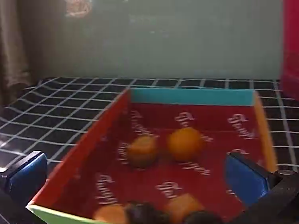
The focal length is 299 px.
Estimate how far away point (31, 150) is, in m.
0.36
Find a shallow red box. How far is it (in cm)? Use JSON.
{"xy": [93, 159], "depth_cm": 28.3}
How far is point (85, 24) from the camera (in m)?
0.65
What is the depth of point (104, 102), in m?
0.51
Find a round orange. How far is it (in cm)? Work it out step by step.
Location: (185, 144)
Opposite edges: (170, 153), (200, 134)
Size in pixels = √((200 − 170)² + (153 − 134)²) = 36 px
Actual size ≈ 3.8 cm
Distance = focal length × actual size / size in pixels = 299 × 3.8 / 36 = 31.6 cm
